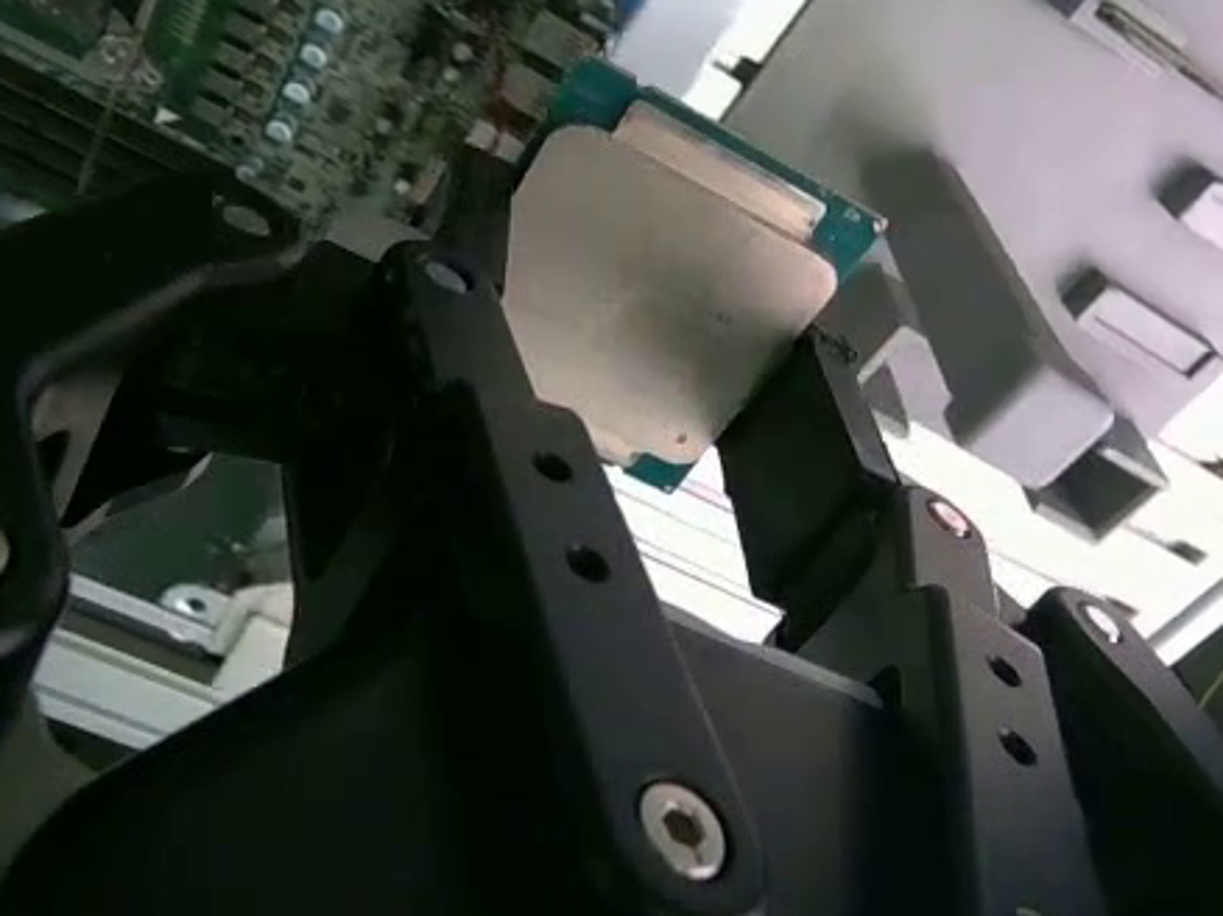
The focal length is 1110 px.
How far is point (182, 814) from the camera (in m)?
0.059
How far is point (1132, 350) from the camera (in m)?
0.397
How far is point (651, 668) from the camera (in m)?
0.071
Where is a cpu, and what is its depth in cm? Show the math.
Position in the image: (668, 311)
Edge pixels: (513, 206), (778, 361)
Span in pixels = sqrt((778 - 513)^2 + (361 - 206)^2) = 307 px
Physical span: about 4.1 cm
Depth = focal length * physical span / span in pixels = 1110 * 4.1 / 307 = 14.8 cm
